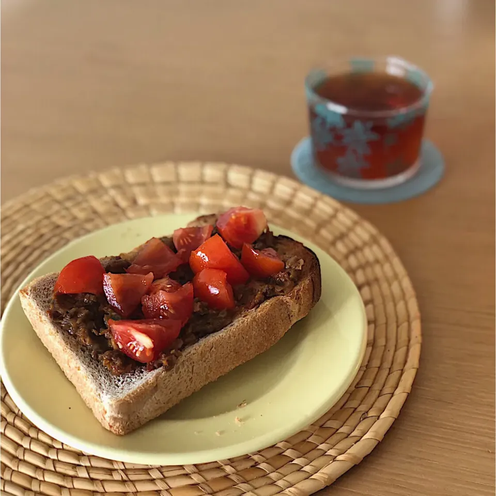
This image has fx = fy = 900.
**What depth would a depth sensor at the camera report for the blue glass coaster at (x=374, y=195)?**
555mm.

**Please determine how far apart the point at (x=90, y=97) and the blue glass coaster at (x=374, y=195) are.**
236mm.

**Could you estimate how far the toast on plate at (x=170, y=312) is from the camera?**
413mm.

